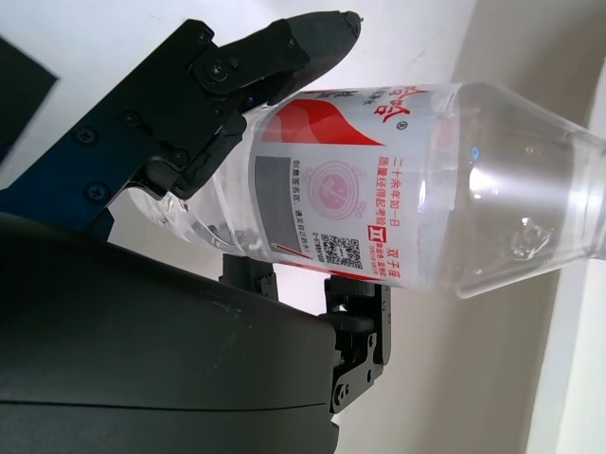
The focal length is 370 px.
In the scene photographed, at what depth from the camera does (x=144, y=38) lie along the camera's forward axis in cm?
19.3

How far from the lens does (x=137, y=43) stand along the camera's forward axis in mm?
190

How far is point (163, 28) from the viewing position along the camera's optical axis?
0.659 ft

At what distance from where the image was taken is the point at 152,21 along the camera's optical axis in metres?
0.195

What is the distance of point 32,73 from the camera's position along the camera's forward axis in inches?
6.13

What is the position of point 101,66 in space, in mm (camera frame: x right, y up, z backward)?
(-101, 78, -178)

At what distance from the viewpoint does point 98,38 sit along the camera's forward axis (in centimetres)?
17.4

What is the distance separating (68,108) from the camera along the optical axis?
17.0cm

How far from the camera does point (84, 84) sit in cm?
17.4

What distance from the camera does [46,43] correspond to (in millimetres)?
158
